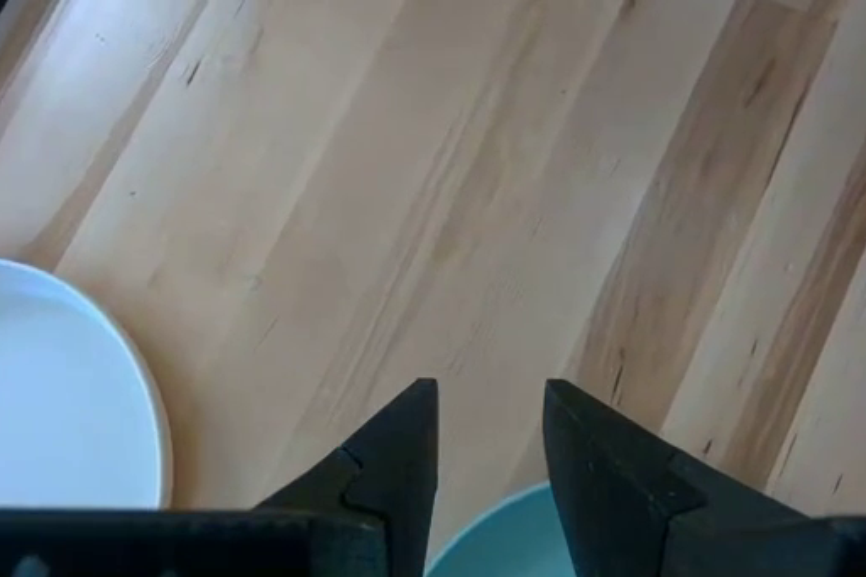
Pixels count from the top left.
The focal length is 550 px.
The approach-axis offset between the TCP and the blue-green plate at pixel (503, 567) is 64 mm.
The white plate at pixel (36, 422) sits 229 mm from the gripper's fingertips.
The end-effector-frame vertical offset from the gripper line to the blue-green plate at pixel (503, 567) comes out to 107 mm down.
In this image, the blue-green plate at pixel (503, 567) sits on the gripper's right.
